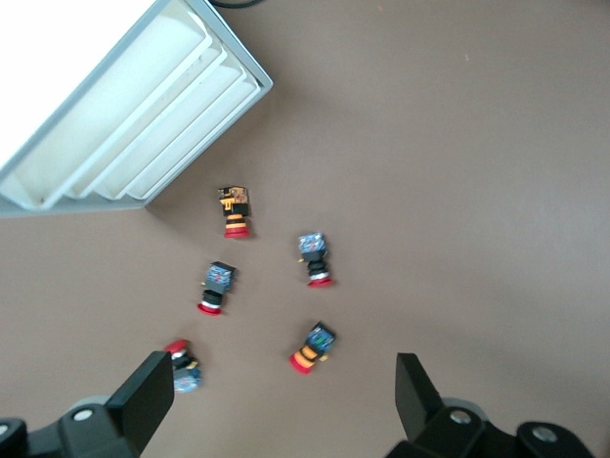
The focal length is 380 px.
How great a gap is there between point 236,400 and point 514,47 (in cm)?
66.8

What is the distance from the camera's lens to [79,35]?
0.29 meters

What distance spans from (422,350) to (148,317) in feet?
1.45

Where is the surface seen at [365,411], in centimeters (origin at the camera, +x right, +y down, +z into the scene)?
(9.4, 28.4, 58.4)

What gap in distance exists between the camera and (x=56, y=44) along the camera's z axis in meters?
0.30

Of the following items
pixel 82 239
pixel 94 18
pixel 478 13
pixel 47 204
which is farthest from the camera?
pixel 82 239

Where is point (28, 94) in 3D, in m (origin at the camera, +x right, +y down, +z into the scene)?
(-0.223, -0.109, 0.306)

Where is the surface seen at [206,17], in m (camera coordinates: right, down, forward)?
(-0.087, -0.187, 0.334)

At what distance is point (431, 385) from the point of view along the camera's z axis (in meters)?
0.12

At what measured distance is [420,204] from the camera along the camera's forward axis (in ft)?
1.79

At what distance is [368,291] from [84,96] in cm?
42.7

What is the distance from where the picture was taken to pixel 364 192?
1.823 feet

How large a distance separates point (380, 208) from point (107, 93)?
14.64 inches

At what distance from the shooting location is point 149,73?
0.35 m

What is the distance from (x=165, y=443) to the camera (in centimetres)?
64.2

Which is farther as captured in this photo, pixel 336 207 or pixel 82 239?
pixel 82 239

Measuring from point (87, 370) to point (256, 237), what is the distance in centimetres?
38.7

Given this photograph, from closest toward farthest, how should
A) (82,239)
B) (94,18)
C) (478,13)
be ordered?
(94,18)
(478,13)
(82,239)

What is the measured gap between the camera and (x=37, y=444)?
0.335 feet

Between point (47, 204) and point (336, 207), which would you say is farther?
point (336, 207)

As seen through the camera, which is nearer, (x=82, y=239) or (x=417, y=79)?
(x=417, y=79)

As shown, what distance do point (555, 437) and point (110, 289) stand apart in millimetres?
666

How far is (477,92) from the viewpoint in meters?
0.52
